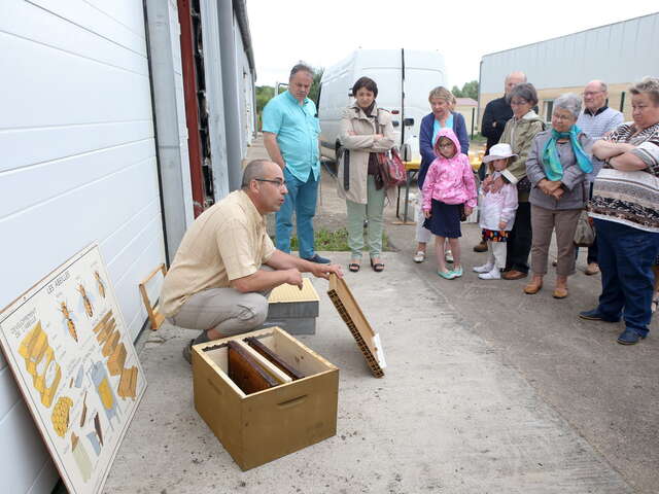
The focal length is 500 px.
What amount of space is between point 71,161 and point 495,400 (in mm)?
2592

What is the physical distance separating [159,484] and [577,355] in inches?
110

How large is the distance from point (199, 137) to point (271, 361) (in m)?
3.55

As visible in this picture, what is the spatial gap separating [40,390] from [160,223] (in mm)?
2551

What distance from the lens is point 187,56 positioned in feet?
17.3

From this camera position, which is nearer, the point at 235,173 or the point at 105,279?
the point at 105,279

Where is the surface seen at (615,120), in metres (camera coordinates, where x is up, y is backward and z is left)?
(1.20, -4.75, -2.72)

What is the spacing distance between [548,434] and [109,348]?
7.43ft

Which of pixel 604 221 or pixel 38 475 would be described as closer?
pixel 38 475

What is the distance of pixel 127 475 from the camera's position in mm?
2178

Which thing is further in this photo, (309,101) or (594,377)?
(309,101)

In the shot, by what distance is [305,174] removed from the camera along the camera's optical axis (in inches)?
190

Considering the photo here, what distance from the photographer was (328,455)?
2.34m

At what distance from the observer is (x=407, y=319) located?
3.99 meters

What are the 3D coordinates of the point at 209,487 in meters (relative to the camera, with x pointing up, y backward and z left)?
(-1.02, -2.12, 0.51)

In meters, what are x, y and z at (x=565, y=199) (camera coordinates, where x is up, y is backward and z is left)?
(0.41, -4.22, -2.00)

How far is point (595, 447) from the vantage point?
247 centimetres

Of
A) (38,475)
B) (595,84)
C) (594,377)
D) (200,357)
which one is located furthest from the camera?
(595,84)

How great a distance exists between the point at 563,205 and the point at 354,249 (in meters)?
2.02

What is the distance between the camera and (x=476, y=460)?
234 cm

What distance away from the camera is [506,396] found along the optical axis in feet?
9.51

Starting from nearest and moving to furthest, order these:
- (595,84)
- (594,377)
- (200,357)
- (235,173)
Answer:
(200,357) < (594,377) < (595,84) < (235,173)

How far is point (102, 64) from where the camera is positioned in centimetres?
291
